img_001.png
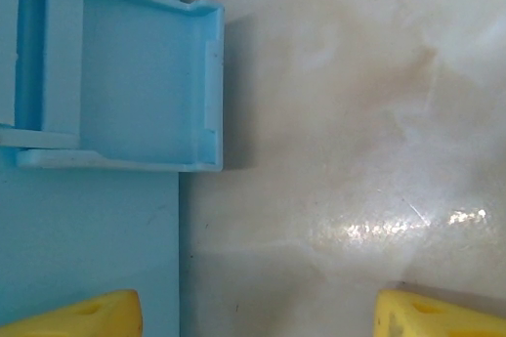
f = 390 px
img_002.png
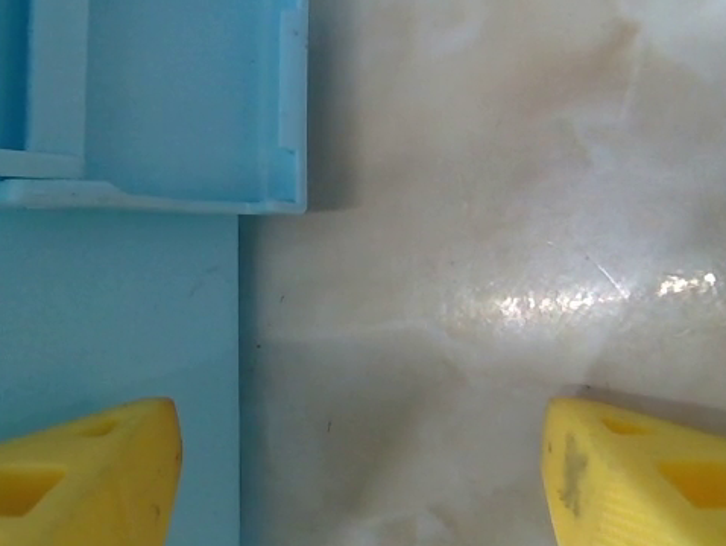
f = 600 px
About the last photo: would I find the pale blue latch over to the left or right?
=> left
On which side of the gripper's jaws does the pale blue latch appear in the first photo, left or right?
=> left
